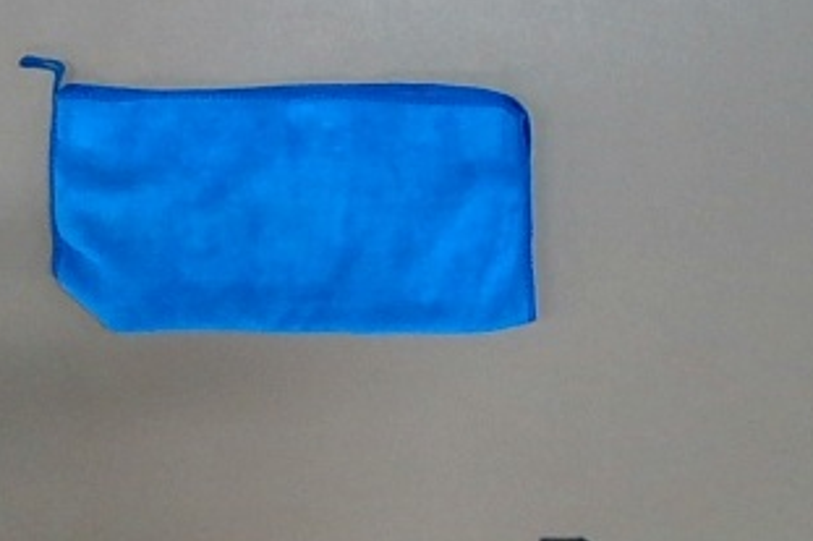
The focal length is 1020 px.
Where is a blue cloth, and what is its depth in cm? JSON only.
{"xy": [294, 207], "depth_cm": 59.9}
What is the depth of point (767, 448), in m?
0.622
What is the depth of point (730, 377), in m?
0.616
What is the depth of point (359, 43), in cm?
58.8
